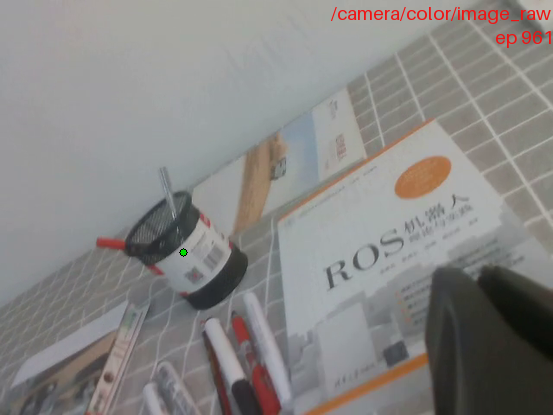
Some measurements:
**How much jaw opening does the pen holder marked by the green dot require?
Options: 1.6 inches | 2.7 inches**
2.7 inches

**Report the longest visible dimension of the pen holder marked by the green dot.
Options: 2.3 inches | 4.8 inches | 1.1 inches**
4.8 inches

